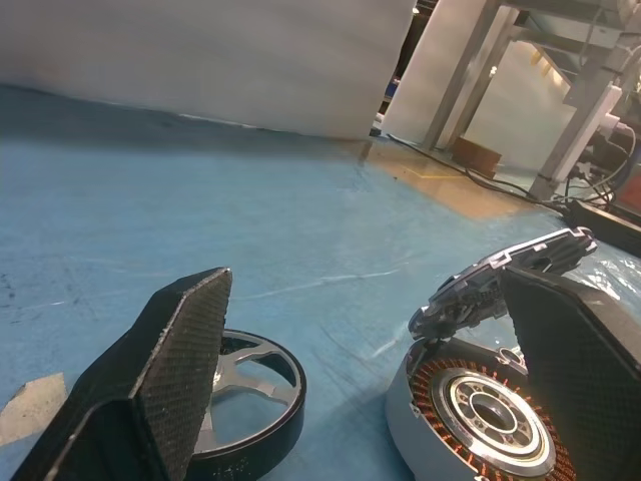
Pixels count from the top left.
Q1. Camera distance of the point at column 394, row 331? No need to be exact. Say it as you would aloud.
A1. eleven inches

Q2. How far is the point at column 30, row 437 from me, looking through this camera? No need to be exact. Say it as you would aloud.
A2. five inches

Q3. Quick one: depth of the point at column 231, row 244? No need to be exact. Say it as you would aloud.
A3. twelve inches

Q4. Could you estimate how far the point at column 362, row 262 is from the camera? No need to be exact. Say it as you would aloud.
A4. fourteen inches

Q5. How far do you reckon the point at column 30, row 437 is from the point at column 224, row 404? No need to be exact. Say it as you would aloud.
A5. three inches

